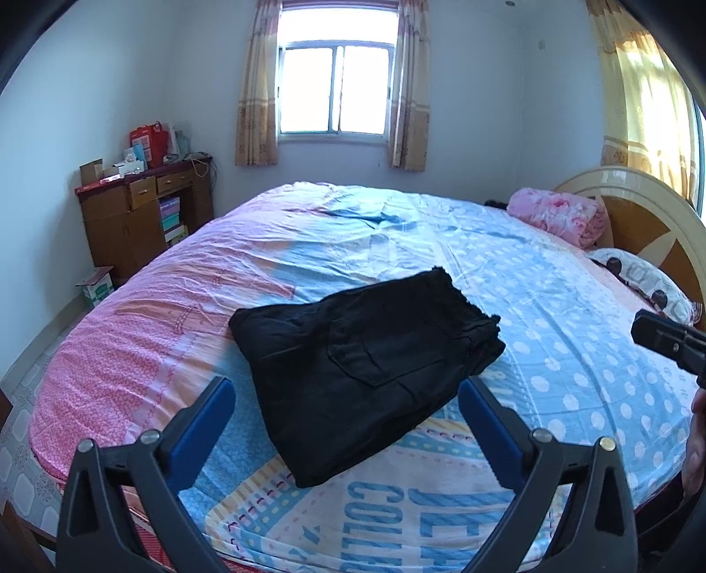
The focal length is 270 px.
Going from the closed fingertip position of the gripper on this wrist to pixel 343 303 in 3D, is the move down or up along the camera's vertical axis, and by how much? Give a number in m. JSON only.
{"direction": "up", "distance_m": 0.031}

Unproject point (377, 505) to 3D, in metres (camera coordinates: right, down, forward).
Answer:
(0.028, 0.173, 0.180)

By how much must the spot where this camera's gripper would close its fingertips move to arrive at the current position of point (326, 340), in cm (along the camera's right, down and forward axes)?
(-2.0, 0.9, 16.5)

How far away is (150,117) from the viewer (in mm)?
1543

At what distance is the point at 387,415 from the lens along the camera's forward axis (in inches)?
8.35

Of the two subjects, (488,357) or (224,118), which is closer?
(488,357)

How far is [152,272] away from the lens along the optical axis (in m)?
0.42

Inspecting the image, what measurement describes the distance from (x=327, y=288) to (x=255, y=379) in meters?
0.24

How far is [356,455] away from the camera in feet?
0.68

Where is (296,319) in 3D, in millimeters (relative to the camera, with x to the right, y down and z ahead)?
(-55, 21, 306)

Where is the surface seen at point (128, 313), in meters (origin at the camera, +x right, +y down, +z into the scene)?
(-0.331, 0.018, 0.316)

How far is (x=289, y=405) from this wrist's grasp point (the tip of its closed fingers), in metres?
0.12

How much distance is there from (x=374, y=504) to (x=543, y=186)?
238.2 centimetres

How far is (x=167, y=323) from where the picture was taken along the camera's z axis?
31.5cm

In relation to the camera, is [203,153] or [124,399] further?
[203,153]

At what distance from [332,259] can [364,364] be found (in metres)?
0.31

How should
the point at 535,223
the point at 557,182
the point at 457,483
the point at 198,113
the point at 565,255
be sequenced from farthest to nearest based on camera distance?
1. the point at 198,113
2. the point at 557,182
3. the point at 535,223
4. the point at 565,255
5. the point at 457,483

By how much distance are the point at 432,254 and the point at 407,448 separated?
1.614 ft

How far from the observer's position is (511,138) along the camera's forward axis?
5.929 ft

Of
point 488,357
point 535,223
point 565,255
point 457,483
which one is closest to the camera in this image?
point 457,483

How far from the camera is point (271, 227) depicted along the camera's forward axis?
2.045 feet

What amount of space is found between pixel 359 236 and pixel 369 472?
56.2cm

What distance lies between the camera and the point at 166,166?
4.804 ft

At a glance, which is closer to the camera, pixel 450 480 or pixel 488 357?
pixel 450 480

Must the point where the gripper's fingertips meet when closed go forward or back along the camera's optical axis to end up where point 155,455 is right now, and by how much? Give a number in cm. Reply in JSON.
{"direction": "back", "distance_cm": 7.7}

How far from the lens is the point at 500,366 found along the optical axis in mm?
311

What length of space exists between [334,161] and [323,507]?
7.749 ft
